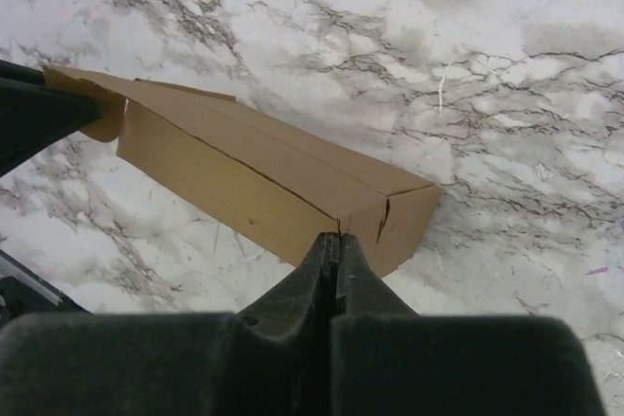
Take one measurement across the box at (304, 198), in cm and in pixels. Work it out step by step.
Real size ≈ 20.0 cm
Edge pixels: (109, 115), (417, 246)
Size in pixels = √((417 - 109)² + (246 - 115)²) = 335 px
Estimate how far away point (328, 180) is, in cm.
20.2
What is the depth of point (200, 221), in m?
0.351
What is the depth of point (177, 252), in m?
0.363
